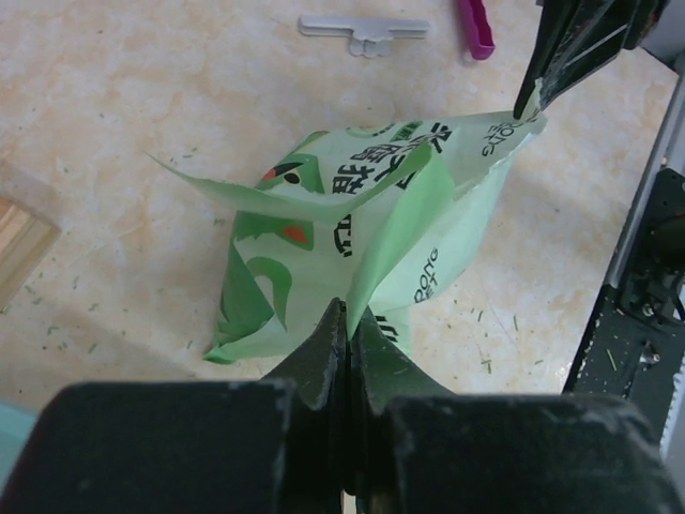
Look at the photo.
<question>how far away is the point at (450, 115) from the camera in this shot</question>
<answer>about 47.1 cm</answer>
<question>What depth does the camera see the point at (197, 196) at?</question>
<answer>about 39.5 cm</answer>
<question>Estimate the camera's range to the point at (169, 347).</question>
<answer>about 36.6 cm</answer>
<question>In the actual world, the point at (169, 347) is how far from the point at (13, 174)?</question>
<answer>about 20.6 cm</answer>
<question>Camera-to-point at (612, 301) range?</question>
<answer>about 47.0 cm</answer>
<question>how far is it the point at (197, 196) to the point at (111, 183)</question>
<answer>about 7.6 cm</answer>
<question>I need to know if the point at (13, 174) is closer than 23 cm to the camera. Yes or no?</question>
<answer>no</answer>
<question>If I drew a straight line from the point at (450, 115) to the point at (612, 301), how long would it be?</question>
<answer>about 28.0 cm</answer>
